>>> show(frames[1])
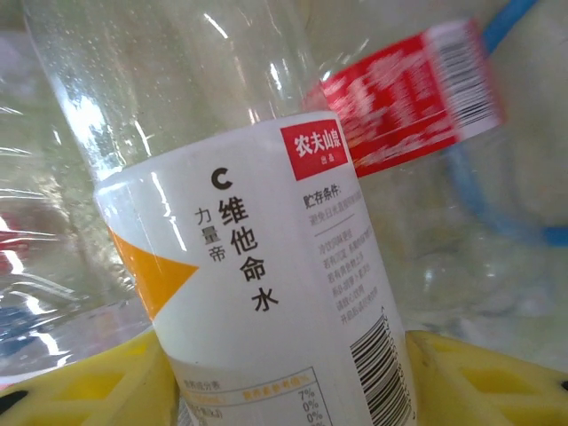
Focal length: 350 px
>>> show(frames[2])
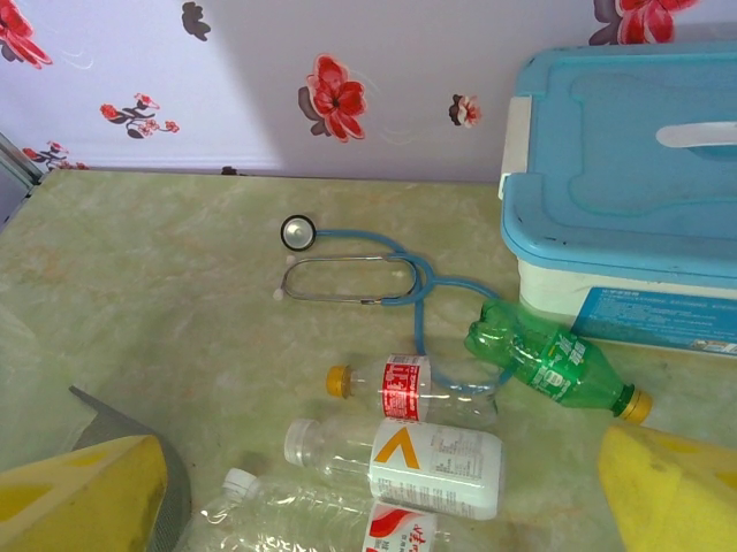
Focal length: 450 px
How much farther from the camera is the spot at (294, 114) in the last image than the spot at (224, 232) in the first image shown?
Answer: 51.2 cm
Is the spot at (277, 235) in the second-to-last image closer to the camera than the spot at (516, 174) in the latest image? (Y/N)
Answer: Y
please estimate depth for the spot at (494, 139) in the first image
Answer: 15.1 cm
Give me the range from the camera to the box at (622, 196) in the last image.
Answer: 31.5 cm
